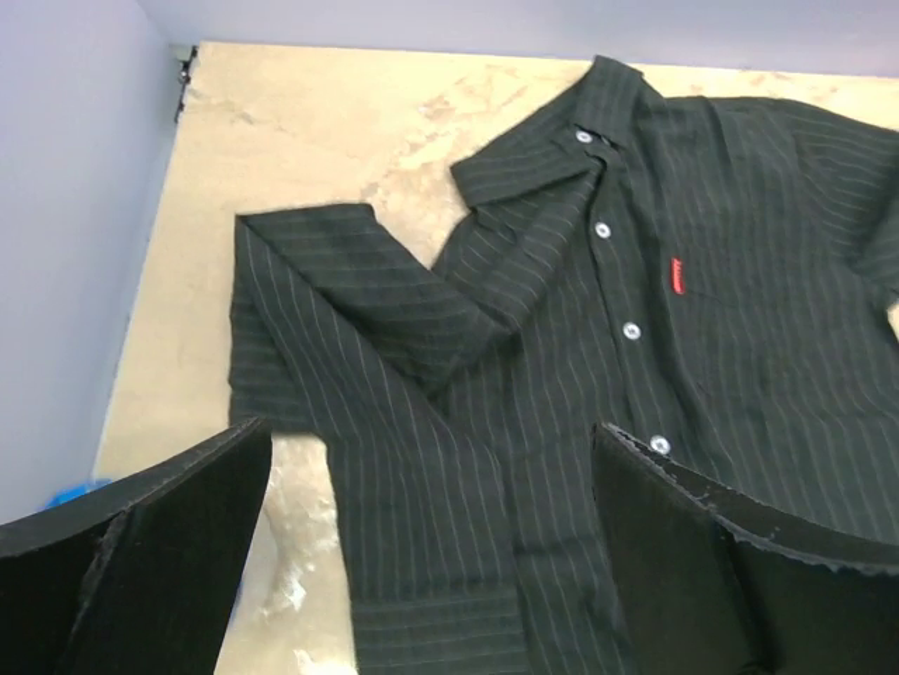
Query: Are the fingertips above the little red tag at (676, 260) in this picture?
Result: no
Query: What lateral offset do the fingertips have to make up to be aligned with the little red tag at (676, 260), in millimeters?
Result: right by 172
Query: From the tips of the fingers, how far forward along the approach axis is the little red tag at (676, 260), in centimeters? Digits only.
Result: 23.4
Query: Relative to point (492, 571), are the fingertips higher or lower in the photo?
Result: higher
